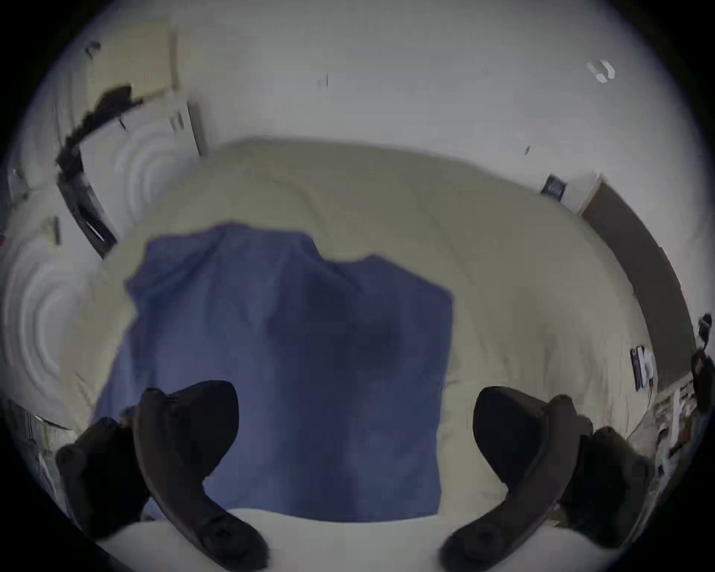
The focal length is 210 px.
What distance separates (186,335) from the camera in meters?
0.217

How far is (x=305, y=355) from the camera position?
0.227m

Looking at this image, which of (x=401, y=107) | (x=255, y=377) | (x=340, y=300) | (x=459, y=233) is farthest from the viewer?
(x=401, y=107)

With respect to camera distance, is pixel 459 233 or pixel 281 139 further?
pixel 281 139

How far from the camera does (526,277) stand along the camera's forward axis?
1.141ft

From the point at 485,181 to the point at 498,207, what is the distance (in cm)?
22.5

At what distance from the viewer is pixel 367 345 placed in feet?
0.800

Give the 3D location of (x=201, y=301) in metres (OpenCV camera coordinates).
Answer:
(-0.225, 0.020, 0.250)

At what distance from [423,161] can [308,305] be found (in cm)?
69.4

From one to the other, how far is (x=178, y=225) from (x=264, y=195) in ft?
0.695

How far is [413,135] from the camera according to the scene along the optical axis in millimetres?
722

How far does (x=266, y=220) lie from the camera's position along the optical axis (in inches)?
14.20

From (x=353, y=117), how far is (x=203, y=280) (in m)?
0.823

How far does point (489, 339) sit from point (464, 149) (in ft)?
2.893

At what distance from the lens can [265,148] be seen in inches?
24.23

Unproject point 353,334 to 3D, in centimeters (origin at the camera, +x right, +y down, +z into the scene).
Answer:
(-0.5, 5.8, 25.0)

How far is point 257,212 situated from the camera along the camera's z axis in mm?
373

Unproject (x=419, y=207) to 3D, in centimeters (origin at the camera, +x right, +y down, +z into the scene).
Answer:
(13.6, -17.5, 43.6)

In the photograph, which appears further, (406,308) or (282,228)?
(282,228)

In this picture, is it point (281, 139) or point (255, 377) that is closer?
point (255, 377)

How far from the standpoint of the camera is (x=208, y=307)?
0.247 meters

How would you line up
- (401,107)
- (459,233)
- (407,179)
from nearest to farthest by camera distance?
1. (459,233)
2. (407,179)
3. (401,107)

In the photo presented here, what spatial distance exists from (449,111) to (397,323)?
0.899m
